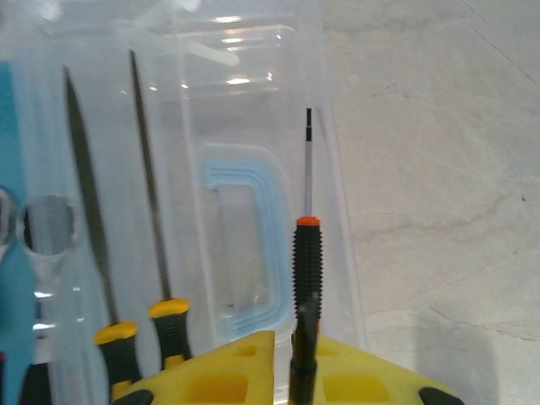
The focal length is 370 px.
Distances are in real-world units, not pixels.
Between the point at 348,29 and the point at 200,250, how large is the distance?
0.687 feet

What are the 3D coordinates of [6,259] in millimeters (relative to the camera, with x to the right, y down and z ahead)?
(-130, 28, 184)

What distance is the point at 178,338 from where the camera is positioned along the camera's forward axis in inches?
6.10

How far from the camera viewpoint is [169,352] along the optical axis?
15.4 cm

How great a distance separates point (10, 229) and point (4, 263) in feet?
0.058

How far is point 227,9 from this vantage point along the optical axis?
16.6 cm

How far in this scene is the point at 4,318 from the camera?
18.3 centimetres

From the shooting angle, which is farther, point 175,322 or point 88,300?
point 88,300

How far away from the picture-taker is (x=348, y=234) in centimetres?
28.6

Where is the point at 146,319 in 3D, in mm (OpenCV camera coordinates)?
(-52, 50, 157)

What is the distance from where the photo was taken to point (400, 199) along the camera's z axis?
293mm

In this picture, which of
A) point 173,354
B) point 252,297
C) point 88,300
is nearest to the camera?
point 173,354

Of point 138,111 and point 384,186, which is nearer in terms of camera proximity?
point 138,111

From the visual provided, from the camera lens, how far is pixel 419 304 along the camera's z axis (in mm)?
289

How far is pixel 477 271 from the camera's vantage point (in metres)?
0.295

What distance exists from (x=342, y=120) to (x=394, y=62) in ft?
0.217

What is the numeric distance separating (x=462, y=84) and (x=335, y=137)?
12.0 centimetres

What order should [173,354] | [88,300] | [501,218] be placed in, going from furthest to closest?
[501,218]
[88,300]
[173,354]

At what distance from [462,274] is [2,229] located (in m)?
0.310

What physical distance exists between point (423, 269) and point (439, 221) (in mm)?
41

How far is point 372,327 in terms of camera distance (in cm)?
28.4

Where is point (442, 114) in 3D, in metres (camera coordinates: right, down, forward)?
(0.142, -0.072, 0.301)

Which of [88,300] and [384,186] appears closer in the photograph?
[88,300]
